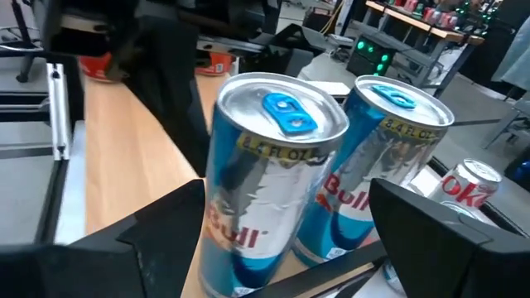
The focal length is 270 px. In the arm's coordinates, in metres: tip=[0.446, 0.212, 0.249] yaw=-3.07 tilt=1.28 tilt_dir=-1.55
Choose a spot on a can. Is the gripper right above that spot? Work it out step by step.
Can: pixel (273, 190)
Where the gripper would land: (290, 194)
Gap right in the picture ~ -0.007 m
Gap up in the picture ~ -0.002 m
Picture right, in the arm's axes = (cos(yaw), sin(yaw)) = (cos(-3.07), sin(-3.07)) = (-0.997, -0.072)
Picture up, in the arm's axes = (-sin(yaw), cos(yaw)) = (0.072, -0.997)
Move = gap right * picture right + gap up * picture up = -0.007 * (-0.997, -0.072) + (-0.002) * (0.072, -0.997) = (0.007, 0.002) m
Goal = tip + move = (0.446, 0.212) + (0.007, 0.002) = (0.453, 0.214) m
Distance to move = sqrt(0.007**2 + 0.002**2) = 0.007 m
Lined up (within 0.02 m)? 0.007 < 0.02, so yes
